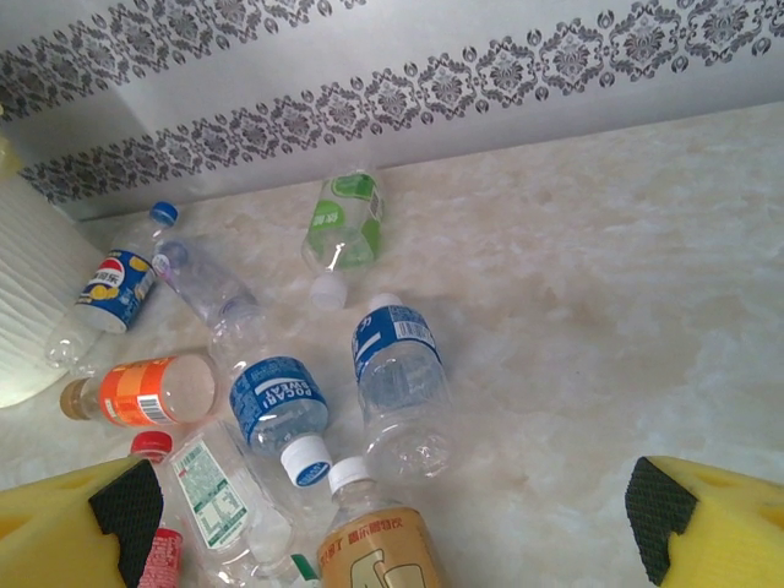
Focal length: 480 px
Prompt: Is 'go left' good advice for getting the gripper to the Pocari bottle seen at <279, 409>, judging by the camera view?
Response: Yes.

Prompt: In a depth map from this camera where larger values mean farther, would the tan-label bottle seen at <374, 551> have a larger value than the green bottle seen at <343, 222>?
Response: No.

Prompt: Which way, left or right in the camera's view, would the blue-label bottle seen at <398, 368> move if kicked on the side turned toward the Pocari bottle seen at <279, 409>?
Response: Right.

